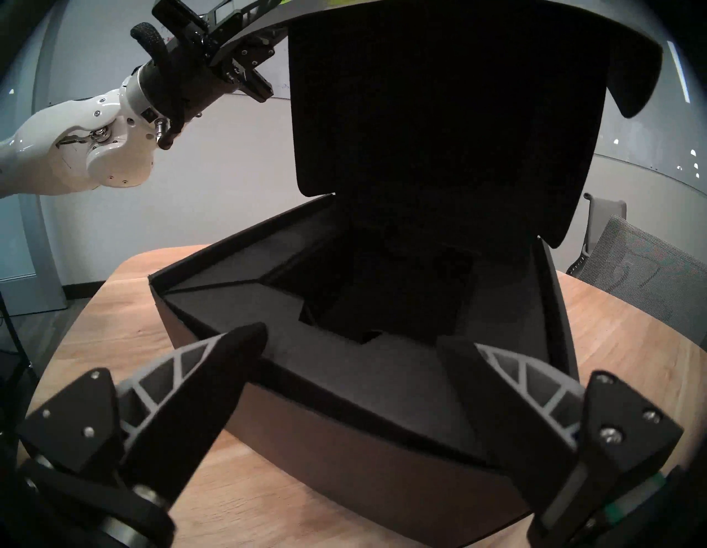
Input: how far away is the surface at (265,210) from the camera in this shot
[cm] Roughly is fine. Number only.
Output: 182
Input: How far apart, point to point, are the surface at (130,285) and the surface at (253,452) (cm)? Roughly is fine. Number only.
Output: 38
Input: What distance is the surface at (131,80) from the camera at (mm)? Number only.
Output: 200
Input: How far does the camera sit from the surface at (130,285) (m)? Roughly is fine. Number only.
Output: 0.41
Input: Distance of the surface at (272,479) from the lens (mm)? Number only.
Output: 185
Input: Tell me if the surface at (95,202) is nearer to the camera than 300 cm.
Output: yep
